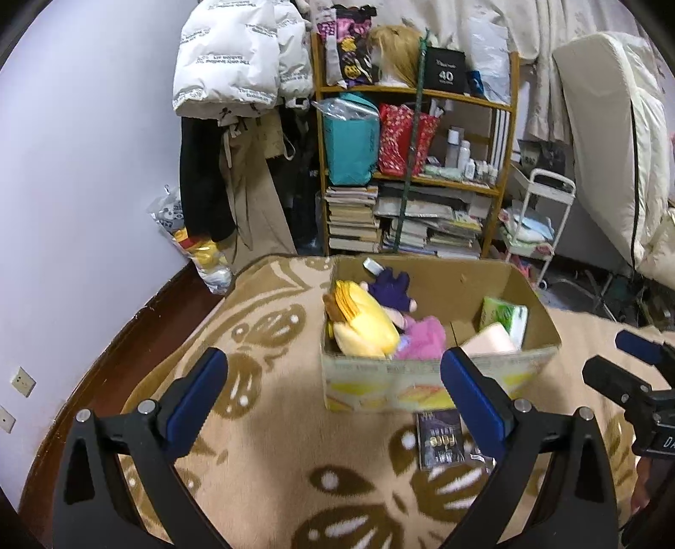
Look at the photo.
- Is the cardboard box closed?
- No, it is open.
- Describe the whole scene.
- An open cardboard box holding soft toys and other items sits on a tan and brown floral blanket, with black and blue gripper fingers in the foreground. Behind it, clothes hang beside a wooden-framed shelf filled with bags, bottles and stacks of books or papers. A small white cart stands to the right of the shelf.
- Tell me the distance from the viewpoint to the green tissue pack at pixel column 502, row 315. A rough figure will do.
- About 27cm
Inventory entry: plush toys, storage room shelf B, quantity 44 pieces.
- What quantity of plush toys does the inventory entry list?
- The entry lists 44 pieces.
- Which of these two is further from the camera: the patterned blanket at pixel column 262, row 458, the purple plush doll at pixel column 392, row 290?
- The purple plush doll
- Roughly how far is the cardboard box at pixel column 423, row 381 from the dark flat packet at pixel column 443, row 439 in the actual scene? A rough figure will do.
- About 8cm
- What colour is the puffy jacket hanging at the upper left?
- The puffy jacket is white.
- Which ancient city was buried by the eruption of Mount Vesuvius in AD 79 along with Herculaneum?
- Pompeii
